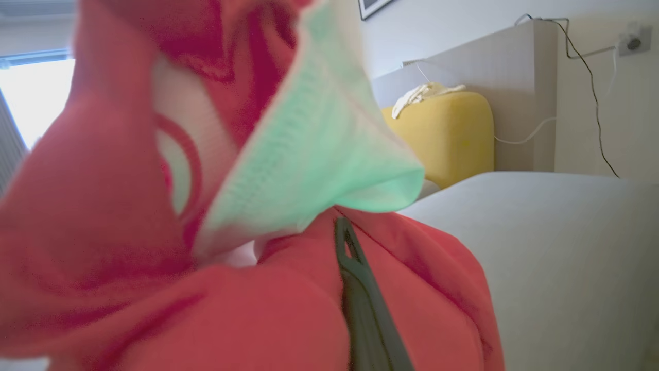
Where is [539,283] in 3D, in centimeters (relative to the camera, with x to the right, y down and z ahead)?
(29.6, 13.8, 34.9)

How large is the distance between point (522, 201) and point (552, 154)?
1.829 ft

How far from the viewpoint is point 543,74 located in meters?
0.89

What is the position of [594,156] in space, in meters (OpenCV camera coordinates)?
(0.985, -0.105, 0.904)

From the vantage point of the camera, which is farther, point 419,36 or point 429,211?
point 419,36

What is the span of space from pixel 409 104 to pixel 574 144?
64.9cm

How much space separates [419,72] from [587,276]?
115.3 centimetres

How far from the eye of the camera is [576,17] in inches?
33.80

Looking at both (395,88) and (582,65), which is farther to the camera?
(395,88)

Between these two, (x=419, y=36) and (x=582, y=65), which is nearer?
(x=582, y=65)

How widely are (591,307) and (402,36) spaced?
1.71 meters

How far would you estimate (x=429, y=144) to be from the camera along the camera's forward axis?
105.2cm

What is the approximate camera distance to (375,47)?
5.938ft

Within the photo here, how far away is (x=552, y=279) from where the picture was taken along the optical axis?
351 mm

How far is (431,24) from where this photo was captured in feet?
4.61

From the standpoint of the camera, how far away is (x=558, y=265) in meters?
0.37

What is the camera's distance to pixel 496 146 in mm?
1053

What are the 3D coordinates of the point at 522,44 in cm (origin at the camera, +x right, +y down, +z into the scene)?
(69.3, -50.6, 88.5)

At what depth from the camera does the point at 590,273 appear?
342mm

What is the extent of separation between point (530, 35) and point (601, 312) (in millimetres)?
962

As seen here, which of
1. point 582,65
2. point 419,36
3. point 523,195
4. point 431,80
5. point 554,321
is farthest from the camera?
point 419,36

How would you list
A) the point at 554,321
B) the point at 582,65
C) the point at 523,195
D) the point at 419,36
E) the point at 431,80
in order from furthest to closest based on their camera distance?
the point at 419,36, the point at 431,80, the point at 582,65, the point at 523,195, the point at 554,321

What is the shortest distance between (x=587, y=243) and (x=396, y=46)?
5.272 ft
